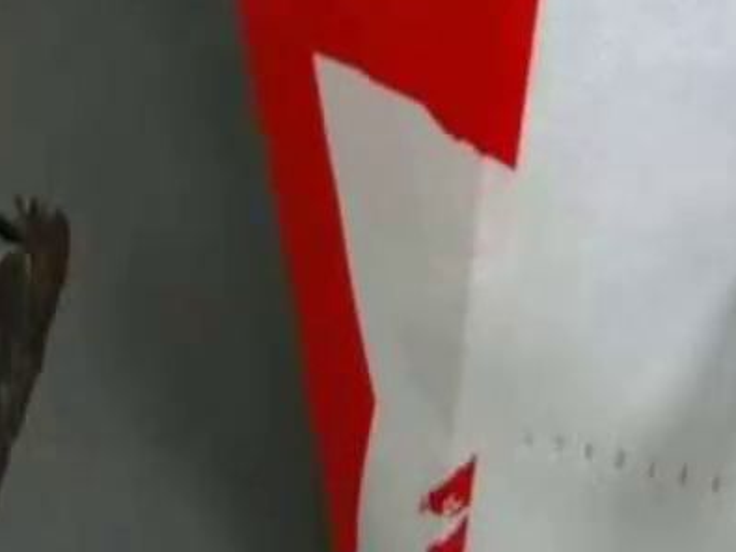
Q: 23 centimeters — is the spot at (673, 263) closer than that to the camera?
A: yes
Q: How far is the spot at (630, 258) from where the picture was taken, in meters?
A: 0.132 meters
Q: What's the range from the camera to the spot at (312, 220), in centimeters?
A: 16.7 centimeters
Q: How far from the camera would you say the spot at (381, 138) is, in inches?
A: 5.6 inches
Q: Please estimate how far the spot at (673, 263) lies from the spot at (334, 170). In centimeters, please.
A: 5.6 centimeters
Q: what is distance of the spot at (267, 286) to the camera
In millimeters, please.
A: 308 millimeters
